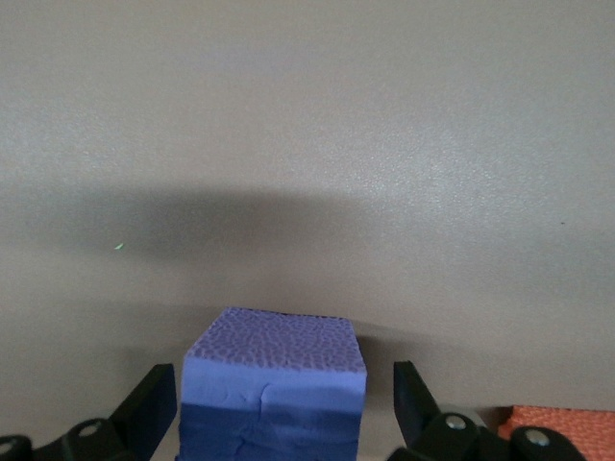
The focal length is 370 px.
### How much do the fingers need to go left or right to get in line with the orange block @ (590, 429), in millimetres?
Best guess: 136 mm to the right.

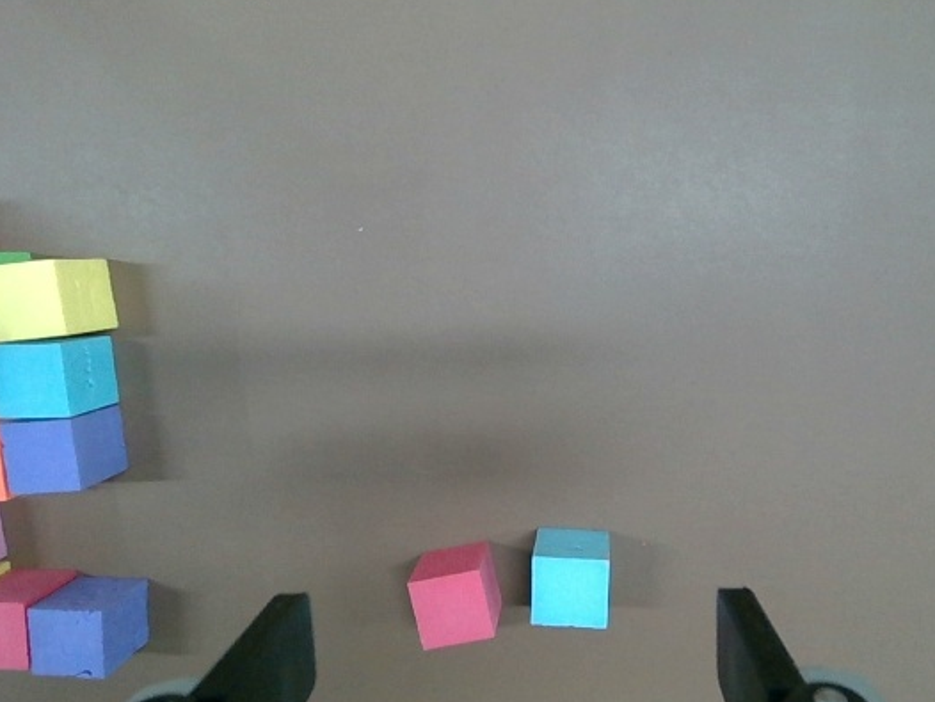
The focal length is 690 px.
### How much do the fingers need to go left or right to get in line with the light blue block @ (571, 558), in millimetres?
Best guess: 21 mm to the right.

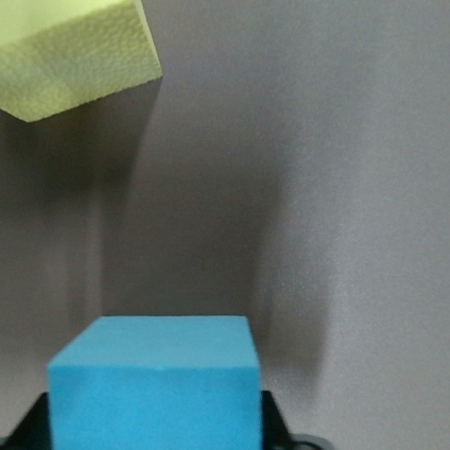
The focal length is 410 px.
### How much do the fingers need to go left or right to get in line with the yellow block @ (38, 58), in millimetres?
Best guess: 31 mm to the left.

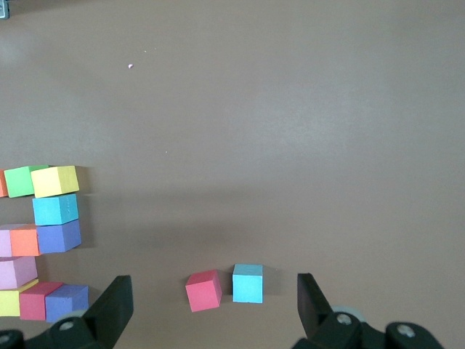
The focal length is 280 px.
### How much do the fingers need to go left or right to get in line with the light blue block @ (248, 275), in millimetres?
Best guess: 43 mm to the right.

